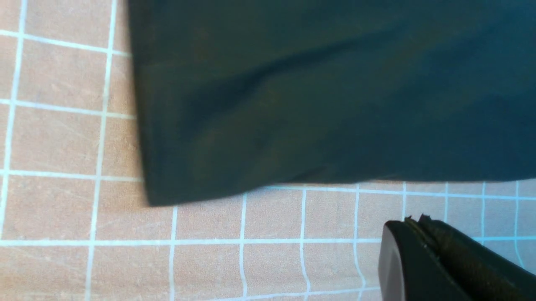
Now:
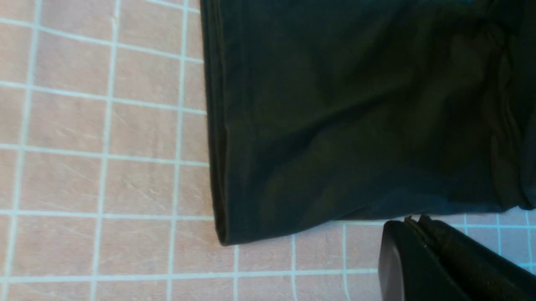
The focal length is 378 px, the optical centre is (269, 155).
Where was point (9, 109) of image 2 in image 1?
out of view
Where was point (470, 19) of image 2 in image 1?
out of view
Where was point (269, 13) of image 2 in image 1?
out of view
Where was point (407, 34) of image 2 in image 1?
out of view
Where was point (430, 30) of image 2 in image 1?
out of view
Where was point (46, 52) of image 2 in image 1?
out of view
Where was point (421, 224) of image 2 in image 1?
on the gripper
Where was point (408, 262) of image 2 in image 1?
on the gripper
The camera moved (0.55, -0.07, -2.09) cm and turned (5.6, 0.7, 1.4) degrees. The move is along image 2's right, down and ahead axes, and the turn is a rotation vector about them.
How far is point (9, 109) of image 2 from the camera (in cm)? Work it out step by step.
In image 1: out of view, so can't triangulate
Depth: about 23.4 cm
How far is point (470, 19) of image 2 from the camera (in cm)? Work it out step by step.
In image 1: out of view, so can't triangulate
Depth: about 41.3 cm
